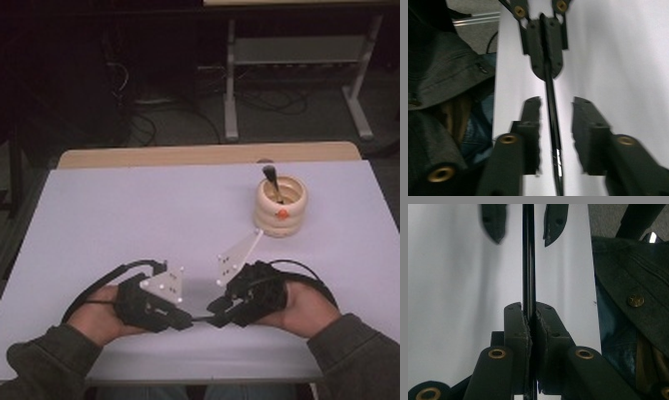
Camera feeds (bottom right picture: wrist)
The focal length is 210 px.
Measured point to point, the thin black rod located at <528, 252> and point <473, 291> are 8.8 cm apart.
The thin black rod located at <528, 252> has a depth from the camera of 10.2 cm.
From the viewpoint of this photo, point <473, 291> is 17.3 cm away.
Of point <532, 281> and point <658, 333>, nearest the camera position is point <532, 281>.
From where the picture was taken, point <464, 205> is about 20.0 cm away.
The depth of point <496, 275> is 18.1 cm.
